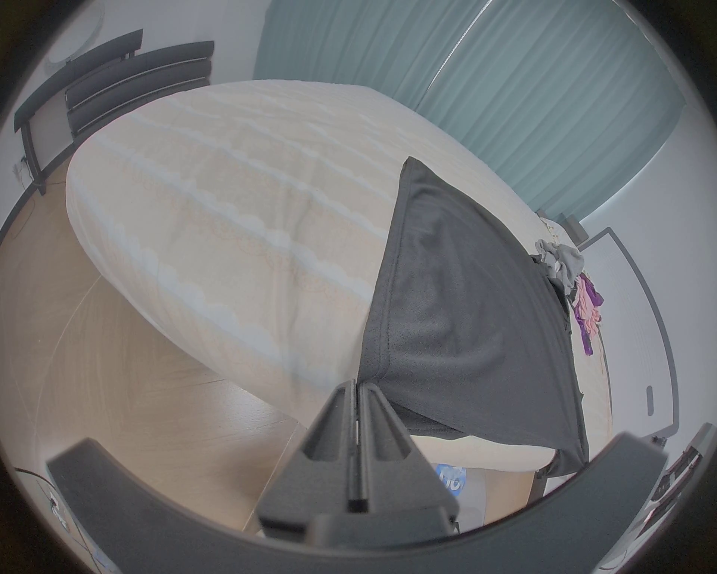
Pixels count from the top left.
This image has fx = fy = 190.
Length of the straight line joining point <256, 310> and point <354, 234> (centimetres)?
It's about 11.8 cm.
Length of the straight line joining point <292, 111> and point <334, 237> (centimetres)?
It's about 33.3 cm.
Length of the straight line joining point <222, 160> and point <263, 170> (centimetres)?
It's about 5.3 cm.
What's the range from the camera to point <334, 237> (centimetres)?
About 18.1 cm from the camera.
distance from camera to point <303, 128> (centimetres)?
About 26.4 cm.
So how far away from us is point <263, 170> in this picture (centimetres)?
Estimated at 18.6 cm.
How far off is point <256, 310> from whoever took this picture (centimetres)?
It's 12.9 cm away.
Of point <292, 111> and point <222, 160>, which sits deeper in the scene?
Point <292, 111> lies farther out.
